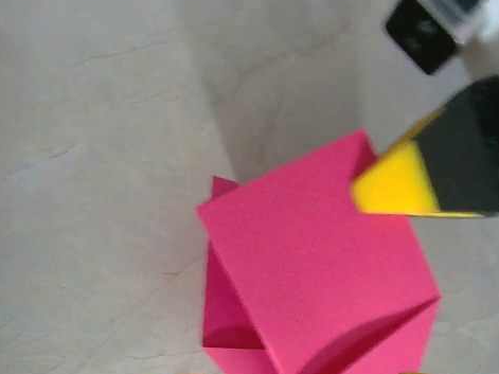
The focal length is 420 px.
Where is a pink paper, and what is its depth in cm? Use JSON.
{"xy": [322, 296], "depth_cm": 19.4}
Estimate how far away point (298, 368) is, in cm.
18.6
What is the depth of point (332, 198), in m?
0.200
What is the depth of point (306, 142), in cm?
29.3
